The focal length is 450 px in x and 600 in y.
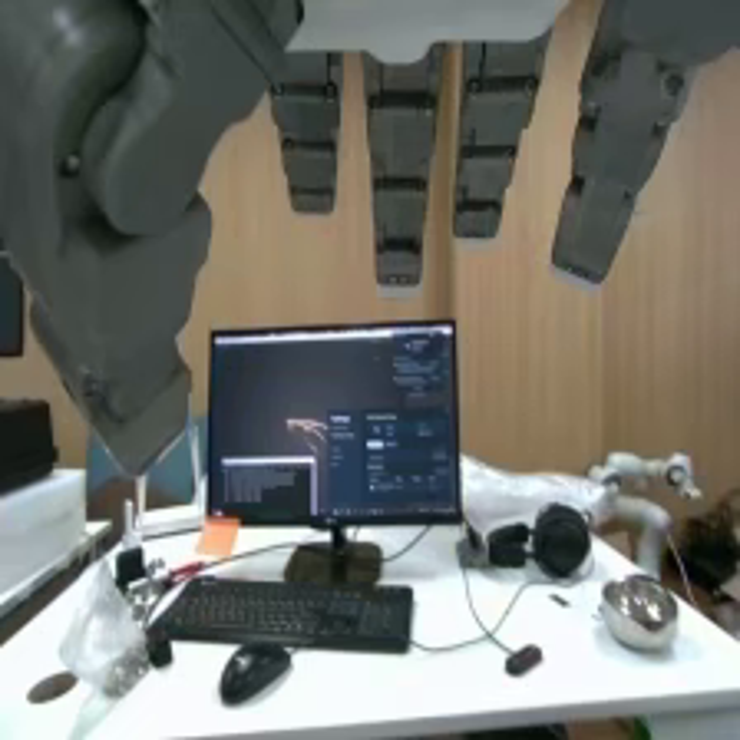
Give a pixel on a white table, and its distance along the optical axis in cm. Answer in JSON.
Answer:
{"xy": [480, 695], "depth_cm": 62.9}

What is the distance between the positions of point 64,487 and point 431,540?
0.904 meters

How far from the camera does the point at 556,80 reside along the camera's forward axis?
2650 mm

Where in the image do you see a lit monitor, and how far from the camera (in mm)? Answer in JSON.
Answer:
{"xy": [338, 414], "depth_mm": 990}

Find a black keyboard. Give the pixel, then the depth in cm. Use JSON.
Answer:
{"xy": [289, 612], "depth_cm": 80.7}

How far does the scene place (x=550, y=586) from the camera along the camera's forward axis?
896mm

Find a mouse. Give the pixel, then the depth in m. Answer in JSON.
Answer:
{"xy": [256, 672], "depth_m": 0.645}

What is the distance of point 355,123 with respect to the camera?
110.68 inches

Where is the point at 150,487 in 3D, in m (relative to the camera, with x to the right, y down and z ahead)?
(-1.145, 0.459, 2.299)

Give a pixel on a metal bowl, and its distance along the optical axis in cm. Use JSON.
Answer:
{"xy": [639, 612], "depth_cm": 72.0}

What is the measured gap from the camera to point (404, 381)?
3.245 ft

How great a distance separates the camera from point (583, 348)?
2.588 meters

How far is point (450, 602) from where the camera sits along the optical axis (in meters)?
0.849

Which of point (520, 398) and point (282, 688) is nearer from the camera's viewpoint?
point (282, 688)

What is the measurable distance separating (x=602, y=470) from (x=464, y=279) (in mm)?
1110

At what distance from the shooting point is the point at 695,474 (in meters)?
2.932

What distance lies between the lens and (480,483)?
101.2 centimetres

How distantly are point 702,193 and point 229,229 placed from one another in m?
3.072

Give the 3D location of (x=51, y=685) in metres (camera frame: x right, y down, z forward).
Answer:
(-0.477, 0.353, 0.664)

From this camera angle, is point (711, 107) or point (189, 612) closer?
point (189, 612)

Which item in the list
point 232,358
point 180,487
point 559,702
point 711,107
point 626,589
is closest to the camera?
point 559,702

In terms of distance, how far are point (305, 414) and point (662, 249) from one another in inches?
114.06
